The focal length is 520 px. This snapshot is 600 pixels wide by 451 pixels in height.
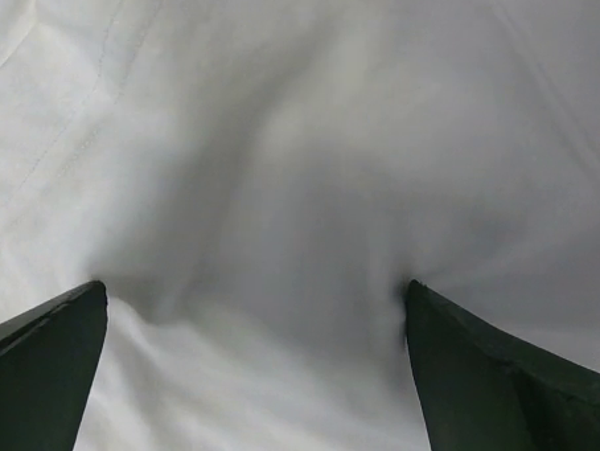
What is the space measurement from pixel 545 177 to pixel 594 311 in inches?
1.77

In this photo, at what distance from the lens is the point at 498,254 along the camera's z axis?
14.3 cm

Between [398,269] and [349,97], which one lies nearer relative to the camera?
[349,97]

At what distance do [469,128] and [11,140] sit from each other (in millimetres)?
122

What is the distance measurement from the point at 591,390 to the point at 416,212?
0.07 m

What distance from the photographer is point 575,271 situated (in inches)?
5.66

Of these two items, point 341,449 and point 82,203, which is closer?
point 82,203

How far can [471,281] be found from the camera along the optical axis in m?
0.15

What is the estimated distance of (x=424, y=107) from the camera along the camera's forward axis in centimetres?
12.7

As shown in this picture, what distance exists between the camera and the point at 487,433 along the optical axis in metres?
0.09

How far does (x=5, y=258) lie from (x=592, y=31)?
0.563 feet

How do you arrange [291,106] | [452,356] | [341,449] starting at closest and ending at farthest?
[452,356], [291,106], [341,449]

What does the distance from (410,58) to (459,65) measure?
0.037 feet

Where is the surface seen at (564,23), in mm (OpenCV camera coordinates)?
(58, -44, 116)

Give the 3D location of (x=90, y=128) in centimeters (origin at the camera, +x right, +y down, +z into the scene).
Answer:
(-5.6, -2.6, 13.7)

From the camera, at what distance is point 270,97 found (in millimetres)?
129

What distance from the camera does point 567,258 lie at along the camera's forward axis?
14.2 cm

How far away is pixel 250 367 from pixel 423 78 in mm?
104

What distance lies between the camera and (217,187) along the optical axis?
0.14 m

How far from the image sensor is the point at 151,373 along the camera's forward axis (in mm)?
176

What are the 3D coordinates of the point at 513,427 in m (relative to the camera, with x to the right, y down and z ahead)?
(0.033, 0.031, 0.082)

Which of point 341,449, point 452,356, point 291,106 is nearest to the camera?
point 452,356

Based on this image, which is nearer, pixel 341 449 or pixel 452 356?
pixel 452 356
